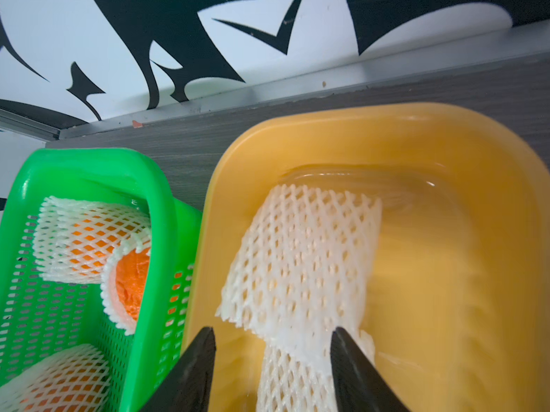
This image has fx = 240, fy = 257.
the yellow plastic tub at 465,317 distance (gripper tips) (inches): 4.5
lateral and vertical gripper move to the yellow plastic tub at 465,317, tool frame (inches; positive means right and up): (4.2, -1.0)
